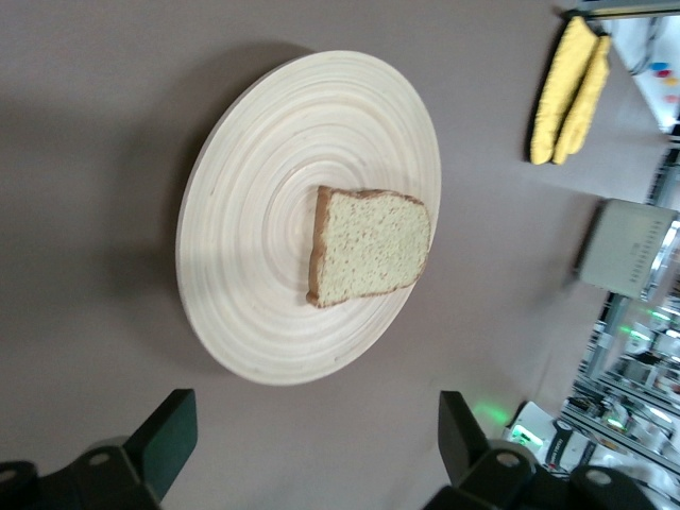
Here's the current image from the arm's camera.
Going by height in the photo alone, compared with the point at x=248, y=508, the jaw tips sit higher.
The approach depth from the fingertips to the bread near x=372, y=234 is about 0.26m.
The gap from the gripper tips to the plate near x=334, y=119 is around 0.26m.
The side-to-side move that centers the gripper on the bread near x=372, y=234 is 0.04m right.
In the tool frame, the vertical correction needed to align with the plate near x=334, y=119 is 0.17m up.
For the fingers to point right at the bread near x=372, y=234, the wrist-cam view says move up.
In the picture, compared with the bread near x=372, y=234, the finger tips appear lower.
